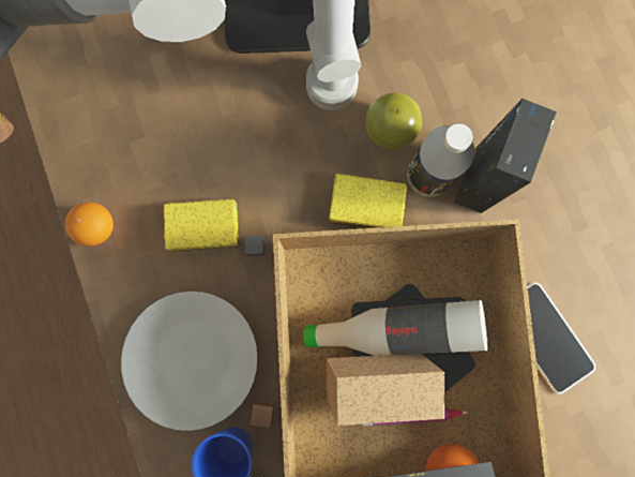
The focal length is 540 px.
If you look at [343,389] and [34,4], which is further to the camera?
[343,389]

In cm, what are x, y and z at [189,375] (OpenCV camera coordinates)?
(-17.6, 18.8, 73.9)

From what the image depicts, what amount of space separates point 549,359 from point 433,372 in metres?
0.218

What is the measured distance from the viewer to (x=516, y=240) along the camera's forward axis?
0.647 meters

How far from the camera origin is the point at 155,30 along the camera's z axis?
341 mm

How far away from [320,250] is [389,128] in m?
0.194

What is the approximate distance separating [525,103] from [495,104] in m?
0.205

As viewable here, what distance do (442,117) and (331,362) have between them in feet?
1.294

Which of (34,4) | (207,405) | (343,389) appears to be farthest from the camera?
(207,405)

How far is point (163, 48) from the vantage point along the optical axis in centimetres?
81.0

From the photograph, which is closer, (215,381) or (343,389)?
(343,389)

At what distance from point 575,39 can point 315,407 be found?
66.9 centimetres

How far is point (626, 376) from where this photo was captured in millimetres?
739

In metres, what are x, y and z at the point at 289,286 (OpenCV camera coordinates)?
(-0.039, 0.068, 0.756)

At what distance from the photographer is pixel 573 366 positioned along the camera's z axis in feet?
2.406

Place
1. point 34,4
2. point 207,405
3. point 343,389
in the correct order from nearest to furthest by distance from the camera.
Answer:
point 34,4
point 343,389
point 207,405

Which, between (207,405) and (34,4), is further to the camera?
(207,405)

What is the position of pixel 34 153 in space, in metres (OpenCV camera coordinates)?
(-0.768, -0.230, 1.462)

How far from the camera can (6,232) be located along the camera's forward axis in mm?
1433

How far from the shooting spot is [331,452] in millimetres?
725

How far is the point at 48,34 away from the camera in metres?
0.814

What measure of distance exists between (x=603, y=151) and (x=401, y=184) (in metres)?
0.312

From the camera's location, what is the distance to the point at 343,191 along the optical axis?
74.6cm
